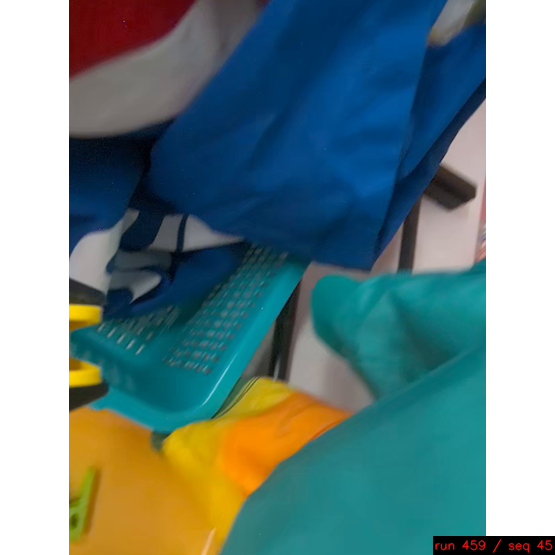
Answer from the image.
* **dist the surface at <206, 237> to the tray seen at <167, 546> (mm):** 284
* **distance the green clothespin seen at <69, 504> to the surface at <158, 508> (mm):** 69
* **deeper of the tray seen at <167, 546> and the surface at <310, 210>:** tray seen at <167, 546>
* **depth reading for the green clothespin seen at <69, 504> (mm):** 282
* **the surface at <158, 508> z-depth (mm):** 313
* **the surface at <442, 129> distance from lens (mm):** 249
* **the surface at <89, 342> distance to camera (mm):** 320
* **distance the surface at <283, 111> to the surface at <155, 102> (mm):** 55
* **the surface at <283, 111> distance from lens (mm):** 188
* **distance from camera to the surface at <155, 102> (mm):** 189
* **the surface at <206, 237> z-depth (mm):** 334
